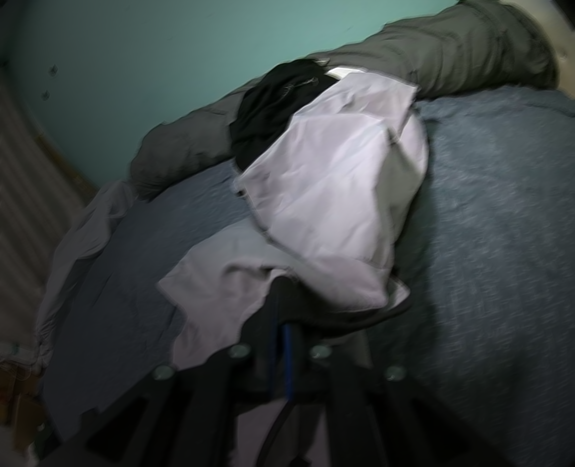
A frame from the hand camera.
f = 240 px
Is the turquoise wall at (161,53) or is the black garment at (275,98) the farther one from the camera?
The turquoise wall
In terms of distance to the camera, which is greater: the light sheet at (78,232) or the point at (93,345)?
The light sheet at (78,232)
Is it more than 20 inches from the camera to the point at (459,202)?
No
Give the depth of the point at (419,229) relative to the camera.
Approximately 12.1 inches
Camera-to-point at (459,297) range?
Approximately 8.6 inches
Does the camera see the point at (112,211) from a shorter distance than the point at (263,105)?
No
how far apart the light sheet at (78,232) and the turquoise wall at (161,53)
Approximately 44.4 inches
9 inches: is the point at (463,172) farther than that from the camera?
Yes
